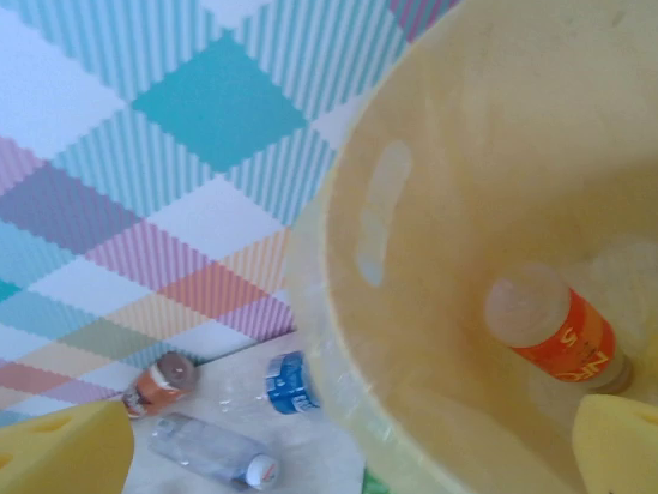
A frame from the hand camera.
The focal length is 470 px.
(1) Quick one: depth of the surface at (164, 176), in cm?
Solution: Around 37.4 cm
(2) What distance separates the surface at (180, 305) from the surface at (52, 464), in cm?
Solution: Around 48.2 cm
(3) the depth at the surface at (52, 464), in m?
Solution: Around 0.072 m
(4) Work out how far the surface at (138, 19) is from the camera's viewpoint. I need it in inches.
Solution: Around 10.6 in
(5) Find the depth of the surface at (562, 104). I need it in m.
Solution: Around 0.273 m
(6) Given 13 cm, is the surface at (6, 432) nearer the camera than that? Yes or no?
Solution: Yes
